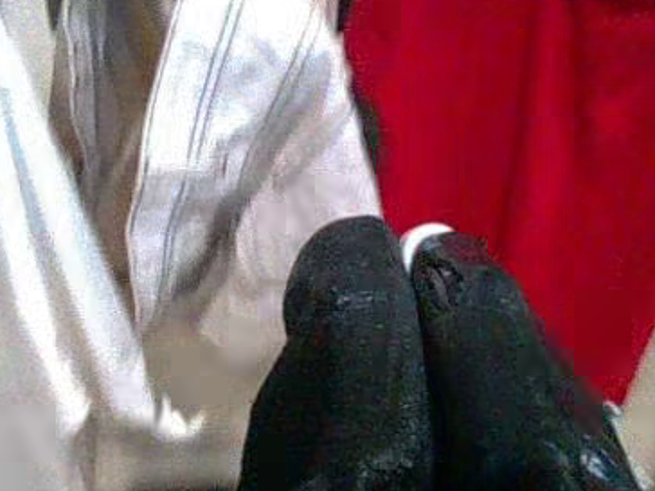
Measure how far point (571, 17) and point (652, 17) are from each other. (Unit: m) Answer: 0.057 meters.
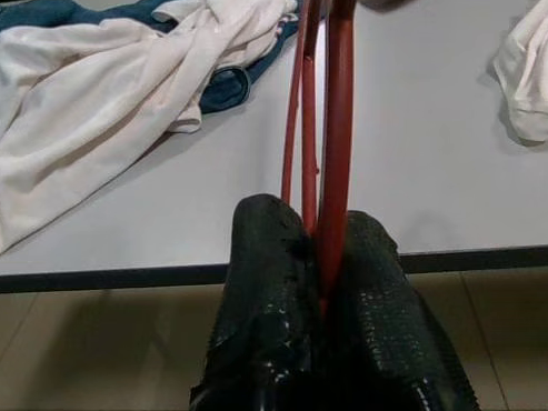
Measure how far point (80, 203) and point (274, 203) are from each other. (Unit: m) Answer: 0.249 meters.
